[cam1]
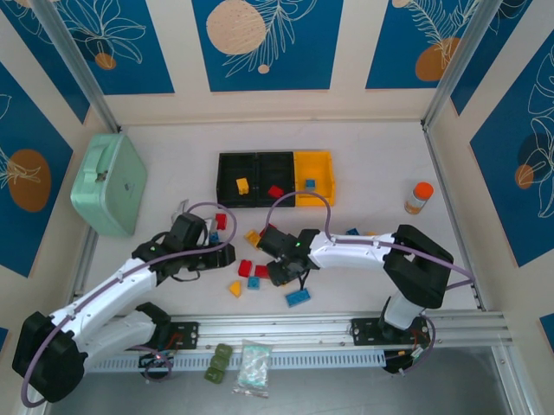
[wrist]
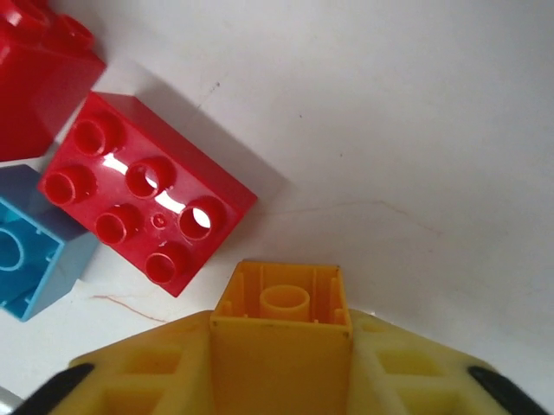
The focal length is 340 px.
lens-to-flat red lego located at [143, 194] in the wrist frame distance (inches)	3.3
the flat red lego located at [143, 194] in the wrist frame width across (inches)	1.8
